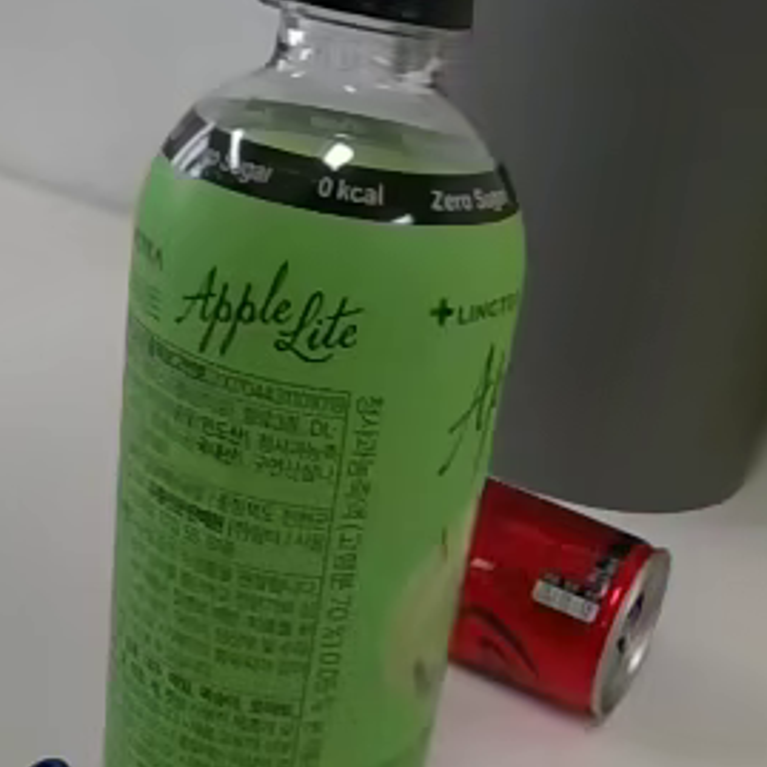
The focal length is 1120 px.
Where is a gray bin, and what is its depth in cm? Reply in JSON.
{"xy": [685, 132], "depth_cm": 38.3}
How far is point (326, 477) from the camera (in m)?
0.166
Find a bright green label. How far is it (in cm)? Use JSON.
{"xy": [306, 457], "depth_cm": 16.5}
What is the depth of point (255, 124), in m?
0.156
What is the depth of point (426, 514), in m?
0.178
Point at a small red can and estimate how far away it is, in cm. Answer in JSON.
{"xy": [537, 597], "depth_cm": 30.9}
